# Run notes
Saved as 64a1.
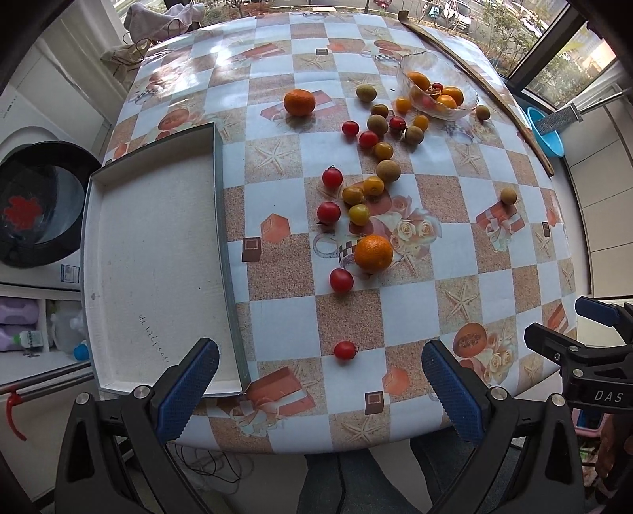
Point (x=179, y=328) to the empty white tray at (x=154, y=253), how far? Around 91 millimetres
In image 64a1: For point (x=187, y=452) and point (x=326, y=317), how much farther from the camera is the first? Around 463 millimetres
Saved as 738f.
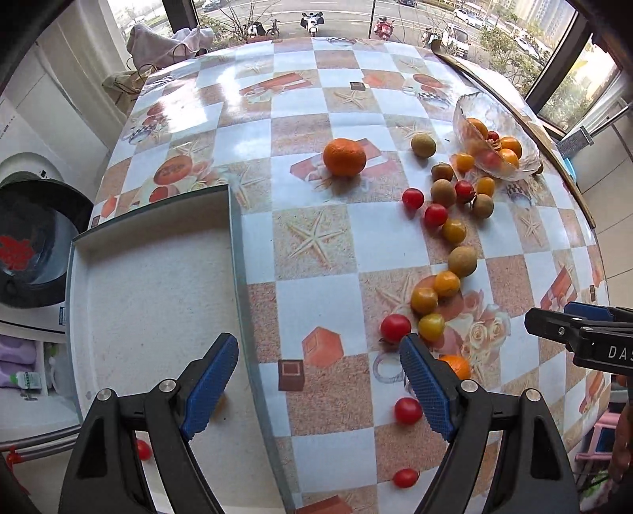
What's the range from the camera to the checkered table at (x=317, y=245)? Around 201 millimetres
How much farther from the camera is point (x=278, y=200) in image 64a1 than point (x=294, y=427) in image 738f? 88 millimetres
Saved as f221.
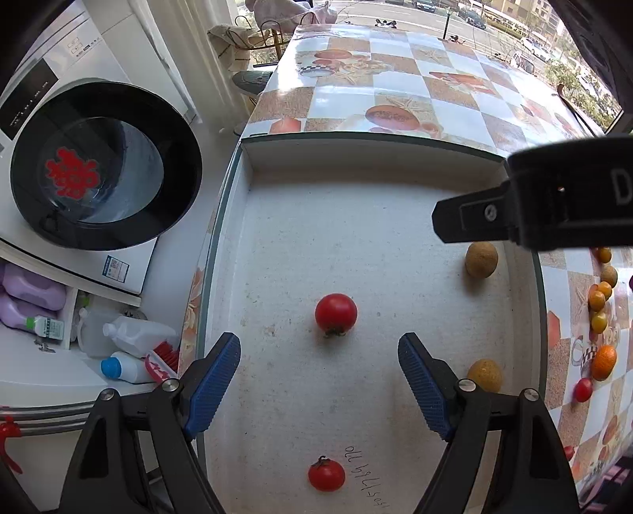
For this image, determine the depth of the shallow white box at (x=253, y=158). Around 170 millimetres
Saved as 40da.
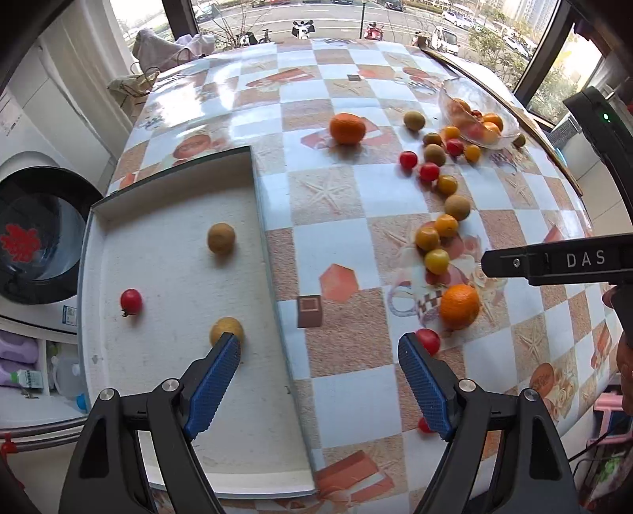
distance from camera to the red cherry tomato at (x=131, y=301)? Around 167 millimetres
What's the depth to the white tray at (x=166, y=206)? Around 217 millimetres
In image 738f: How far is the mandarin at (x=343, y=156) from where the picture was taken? Around 191 millimetres
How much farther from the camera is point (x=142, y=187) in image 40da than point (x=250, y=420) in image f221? 68 millimetres
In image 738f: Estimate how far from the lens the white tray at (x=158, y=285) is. Around 187 millimetres
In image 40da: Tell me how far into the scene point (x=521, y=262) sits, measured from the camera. Around 106 millimetres
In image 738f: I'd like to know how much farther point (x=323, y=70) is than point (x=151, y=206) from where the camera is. Around 96 millimetres
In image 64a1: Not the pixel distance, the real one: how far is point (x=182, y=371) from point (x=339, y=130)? Around 292 millimetres
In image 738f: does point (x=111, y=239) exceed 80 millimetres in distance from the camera Yep
